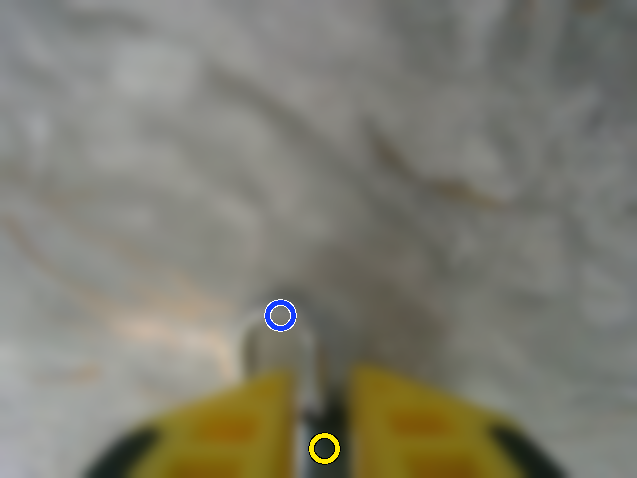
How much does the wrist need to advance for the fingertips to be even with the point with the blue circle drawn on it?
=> 0.6 inches.
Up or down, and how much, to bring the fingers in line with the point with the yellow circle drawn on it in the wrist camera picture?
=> Down: 0.9 inches.
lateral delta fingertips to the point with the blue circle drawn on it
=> Left: 0.4 inches.
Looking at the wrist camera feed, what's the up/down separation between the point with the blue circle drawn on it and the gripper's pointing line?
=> Up: 0.4 inches.
